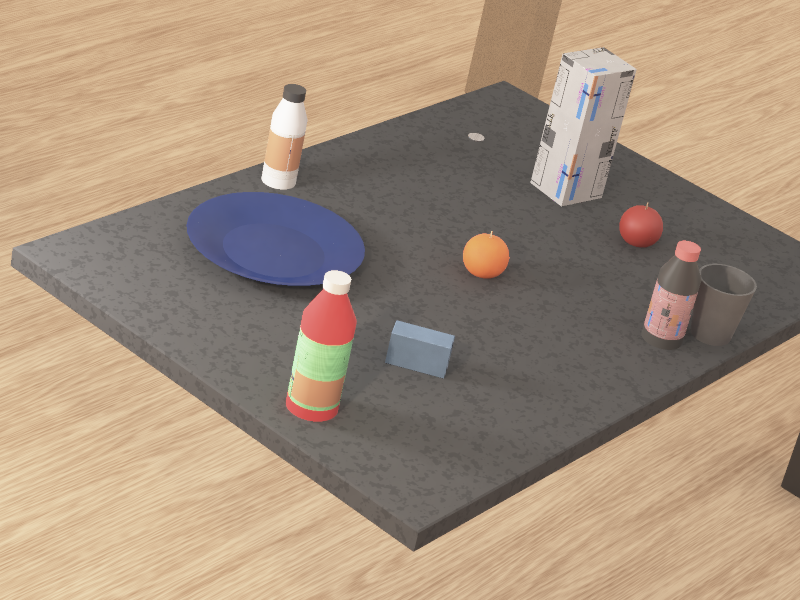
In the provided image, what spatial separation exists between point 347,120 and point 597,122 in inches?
85.05

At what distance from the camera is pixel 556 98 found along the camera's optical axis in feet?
9.672

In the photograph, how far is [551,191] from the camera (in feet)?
9.818

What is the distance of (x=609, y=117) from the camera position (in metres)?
2.942

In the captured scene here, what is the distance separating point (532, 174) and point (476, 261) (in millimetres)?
320

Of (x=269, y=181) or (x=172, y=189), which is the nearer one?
(x=269, y=181)

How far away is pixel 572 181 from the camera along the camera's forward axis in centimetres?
296.7

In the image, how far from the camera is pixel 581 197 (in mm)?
2998

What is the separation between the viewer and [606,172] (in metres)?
3.003

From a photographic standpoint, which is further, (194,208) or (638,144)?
(638,144)

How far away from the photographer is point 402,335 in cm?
253.0

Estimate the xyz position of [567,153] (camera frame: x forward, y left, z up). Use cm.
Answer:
(295.1, -23.3, 20.4)

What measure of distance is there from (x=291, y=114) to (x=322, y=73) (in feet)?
8.014

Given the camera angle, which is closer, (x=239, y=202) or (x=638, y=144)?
(x=239, y=202)

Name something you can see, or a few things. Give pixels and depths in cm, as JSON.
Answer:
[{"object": "bottle", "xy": [673, 298], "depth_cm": 266.5}]

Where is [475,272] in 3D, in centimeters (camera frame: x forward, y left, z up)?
(275.0, -9.8, 3.6)

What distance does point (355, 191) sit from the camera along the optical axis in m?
2.907

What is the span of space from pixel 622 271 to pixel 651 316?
0.173 metres
